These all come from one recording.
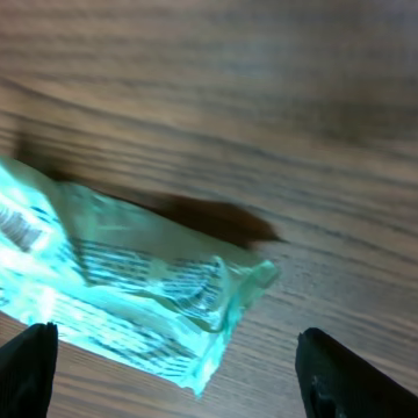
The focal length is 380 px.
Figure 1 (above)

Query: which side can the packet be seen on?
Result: left
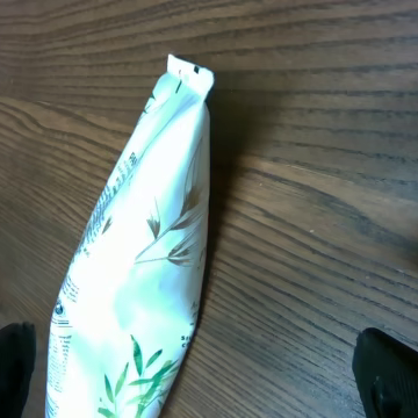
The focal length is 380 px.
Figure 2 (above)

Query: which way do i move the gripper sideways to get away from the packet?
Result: right
